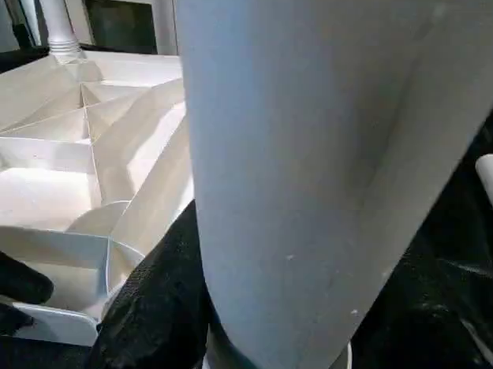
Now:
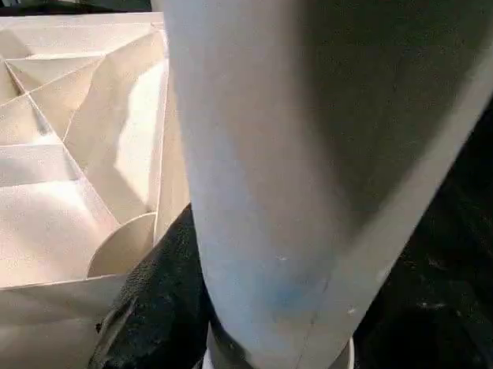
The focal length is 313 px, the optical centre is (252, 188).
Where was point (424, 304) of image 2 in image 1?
on the gripper
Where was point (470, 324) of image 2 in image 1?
on the gripper
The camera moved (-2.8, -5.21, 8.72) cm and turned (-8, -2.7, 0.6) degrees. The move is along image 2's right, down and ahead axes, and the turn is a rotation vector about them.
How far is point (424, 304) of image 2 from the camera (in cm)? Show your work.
Match in image 1: it moves with the camera, so can't triangulate
Estimated depth ≈ 6.3 cm
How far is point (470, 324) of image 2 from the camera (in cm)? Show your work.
Match in image 1: it moves with the camera, so can't triangulate
Estimated depth ≈ 5.9 cm
